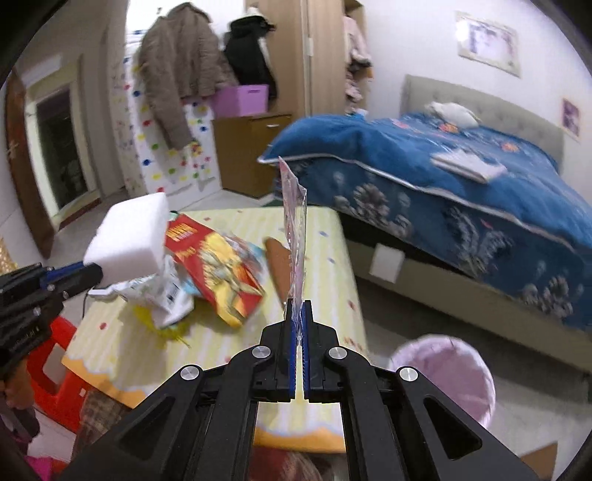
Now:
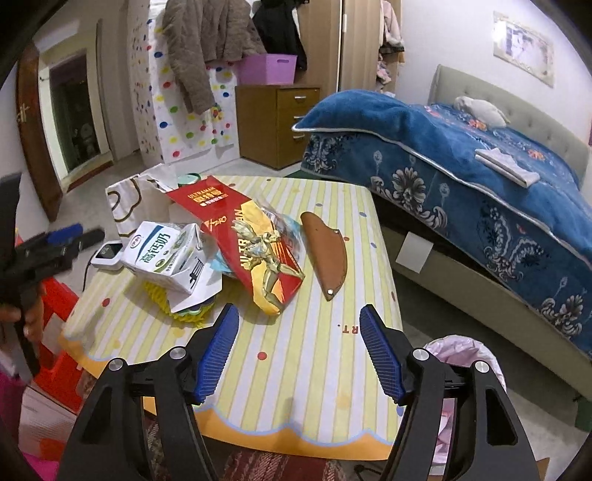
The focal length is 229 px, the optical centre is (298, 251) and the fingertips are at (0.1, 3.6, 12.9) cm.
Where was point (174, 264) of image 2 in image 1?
[155, 290]
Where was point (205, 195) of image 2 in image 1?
[178, 231]
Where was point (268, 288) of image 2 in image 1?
[230, 304]
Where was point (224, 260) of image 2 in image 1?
[193, 283]
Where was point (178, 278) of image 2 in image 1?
[159, 300]
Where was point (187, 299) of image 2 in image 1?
[168, 317]
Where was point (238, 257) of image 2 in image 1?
[204, 281]
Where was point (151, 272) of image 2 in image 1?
[138, 297]
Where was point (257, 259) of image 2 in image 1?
[221, 281]
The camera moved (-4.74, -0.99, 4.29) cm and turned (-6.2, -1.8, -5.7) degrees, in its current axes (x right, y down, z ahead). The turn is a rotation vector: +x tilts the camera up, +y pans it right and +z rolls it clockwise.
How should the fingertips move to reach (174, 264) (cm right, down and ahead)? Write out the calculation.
Match in image 1: (155, 290)
Lens distortion: too large to triangulate
Estimated depth ≈ 18.9 cm
Right of the camera ≈ -11.5 cm
Down from the camera ≈ 1.2 cm
Offset = (right, down, depth) - fingertips = (-11.5, 1.2, 18.9) - (0.1, 3.6, 12.9) = (-11.6, -2.4, 6.0) cm
Between the fingers? no
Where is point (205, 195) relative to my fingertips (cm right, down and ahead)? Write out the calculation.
Match in image 1: (178, 231)
Lens distortion: too large to triangulate
Estimated depth ≈ 25.7 cm
Right of the camera ≈ -11.3 cm
Down from the camera ≈ -6.8 cm
Offset = (right, down, depth) - fingertips = (-11.3, -6.8, 25.7) - (0.1, 3.6, 12.9) = (-11.4, -10.4, 12.8) cm
Between the fingers? no
